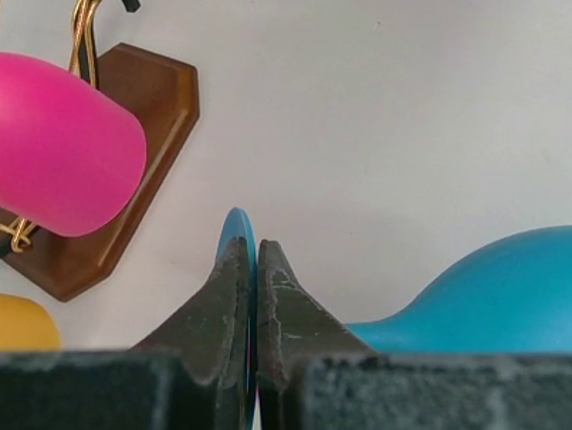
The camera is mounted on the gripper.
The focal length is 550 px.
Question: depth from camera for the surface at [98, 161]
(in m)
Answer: approximately 0.276 meters

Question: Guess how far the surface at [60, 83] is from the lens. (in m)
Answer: approximately 0.262 meters

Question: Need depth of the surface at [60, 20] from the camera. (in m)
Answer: approximately 0.539 meters

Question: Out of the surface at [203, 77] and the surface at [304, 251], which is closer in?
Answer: the surface at [304, 251]

